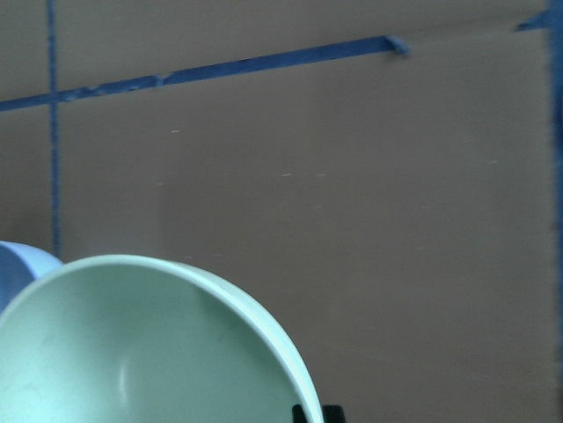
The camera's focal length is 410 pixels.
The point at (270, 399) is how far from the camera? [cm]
Approximately 17.1 centimetres
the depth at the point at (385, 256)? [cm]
Approximately 25.4 centimetres
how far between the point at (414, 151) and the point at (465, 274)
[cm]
Approximately 7.8 centimetres
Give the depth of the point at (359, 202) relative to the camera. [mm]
Approximately 260 millimetres
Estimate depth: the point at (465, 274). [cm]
Approximately 23.5 centimetres
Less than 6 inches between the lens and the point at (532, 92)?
No
